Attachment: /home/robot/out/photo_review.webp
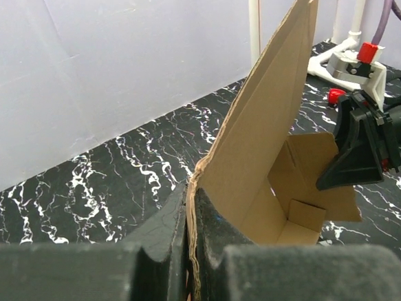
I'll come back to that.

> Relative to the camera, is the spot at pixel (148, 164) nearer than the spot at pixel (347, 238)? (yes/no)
no
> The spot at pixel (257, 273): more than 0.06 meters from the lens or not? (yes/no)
no
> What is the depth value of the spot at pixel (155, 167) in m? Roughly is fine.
approx. 0.67 meters
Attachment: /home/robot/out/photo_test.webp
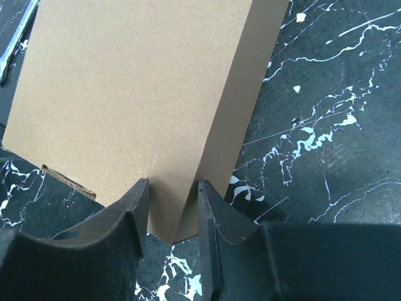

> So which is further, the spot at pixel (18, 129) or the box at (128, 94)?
the spot at pixel (18, 129)
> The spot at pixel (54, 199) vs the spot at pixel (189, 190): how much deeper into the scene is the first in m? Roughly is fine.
approx. 0.14 meters
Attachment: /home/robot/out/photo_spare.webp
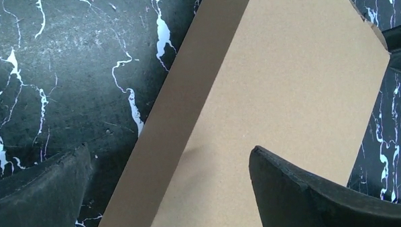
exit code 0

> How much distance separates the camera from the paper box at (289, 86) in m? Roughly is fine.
approx. 0.21 meters
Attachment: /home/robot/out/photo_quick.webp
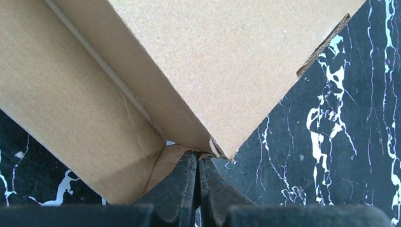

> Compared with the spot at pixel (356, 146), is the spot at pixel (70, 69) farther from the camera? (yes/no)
no
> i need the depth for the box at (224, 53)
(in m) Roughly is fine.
approx. 0.12 meters
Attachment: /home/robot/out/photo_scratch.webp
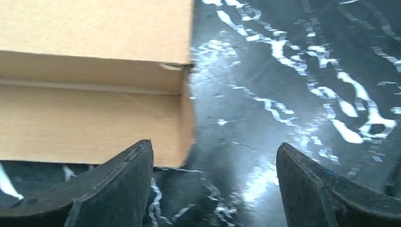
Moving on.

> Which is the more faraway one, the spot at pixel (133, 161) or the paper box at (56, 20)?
the paper box at (56, 20)
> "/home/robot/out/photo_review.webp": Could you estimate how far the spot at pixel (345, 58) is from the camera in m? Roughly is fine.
approx. 0.33 meters
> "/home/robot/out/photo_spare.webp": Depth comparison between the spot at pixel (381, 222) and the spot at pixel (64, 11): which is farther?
the spot at pixel (64, 11)
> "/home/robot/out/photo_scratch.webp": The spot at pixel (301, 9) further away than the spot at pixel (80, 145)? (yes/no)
yes
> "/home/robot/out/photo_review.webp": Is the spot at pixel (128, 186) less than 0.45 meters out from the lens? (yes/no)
no
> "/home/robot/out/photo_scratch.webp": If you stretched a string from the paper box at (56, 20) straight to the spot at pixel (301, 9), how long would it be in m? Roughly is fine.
approx. 0.18 meters
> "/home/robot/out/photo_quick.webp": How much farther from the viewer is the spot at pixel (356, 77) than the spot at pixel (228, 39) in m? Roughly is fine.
approx. 0.16 meters
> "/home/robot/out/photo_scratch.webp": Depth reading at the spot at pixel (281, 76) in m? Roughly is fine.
approx. 0.23 meters
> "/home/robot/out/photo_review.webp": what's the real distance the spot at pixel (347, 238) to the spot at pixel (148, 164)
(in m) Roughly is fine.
approx. 0.43 meters
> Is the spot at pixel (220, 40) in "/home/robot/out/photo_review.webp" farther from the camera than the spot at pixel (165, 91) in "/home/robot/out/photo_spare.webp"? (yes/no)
yes
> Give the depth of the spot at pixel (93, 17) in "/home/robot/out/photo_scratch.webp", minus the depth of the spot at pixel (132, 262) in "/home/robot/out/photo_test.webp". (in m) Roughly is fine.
0.07 meters
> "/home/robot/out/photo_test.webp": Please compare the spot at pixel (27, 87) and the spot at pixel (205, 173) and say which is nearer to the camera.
the spot at pixel (205, 173)
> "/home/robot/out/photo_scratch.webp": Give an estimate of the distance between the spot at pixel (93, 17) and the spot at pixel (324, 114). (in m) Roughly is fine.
approx. 0.17 meters
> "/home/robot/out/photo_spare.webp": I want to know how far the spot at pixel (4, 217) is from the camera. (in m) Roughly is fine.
approx. 0.07 meters
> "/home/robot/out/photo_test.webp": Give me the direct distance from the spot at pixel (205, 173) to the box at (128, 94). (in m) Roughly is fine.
approx. 0.07 meters
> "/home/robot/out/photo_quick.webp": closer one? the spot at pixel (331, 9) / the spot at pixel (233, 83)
the spot at pixel (233, 83)
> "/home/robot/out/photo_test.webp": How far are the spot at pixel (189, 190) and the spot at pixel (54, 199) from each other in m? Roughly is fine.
approx. 0.20 meters
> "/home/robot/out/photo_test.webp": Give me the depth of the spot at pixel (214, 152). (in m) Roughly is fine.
approx. 0.15 meters
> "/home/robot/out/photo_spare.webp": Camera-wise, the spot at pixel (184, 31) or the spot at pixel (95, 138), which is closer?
the spot at pixel (95, 138)
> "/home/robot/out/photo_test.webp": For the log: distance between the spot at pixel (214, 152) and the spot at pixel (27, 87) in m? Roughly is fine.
approx. 0.17 meters
